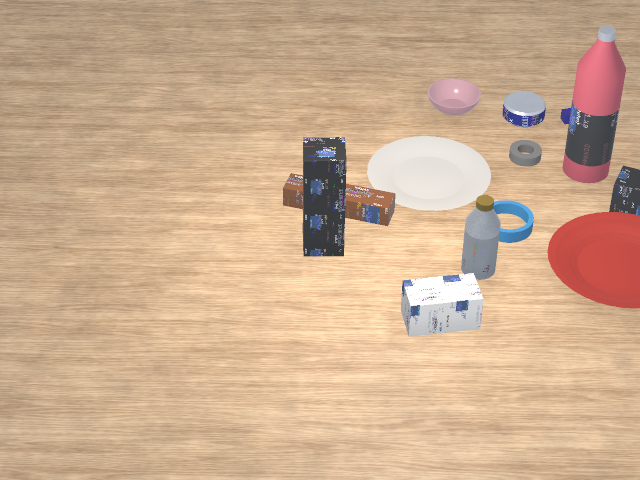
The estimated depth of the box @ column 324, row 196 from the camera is 8.3 feet.
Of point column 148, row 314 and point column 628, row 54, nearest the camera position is point column 148, row 314.
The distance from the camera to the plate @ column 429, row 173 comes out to 9.1 feet.
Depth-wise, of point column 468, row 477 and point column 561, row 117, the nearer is point column 468, row 477.
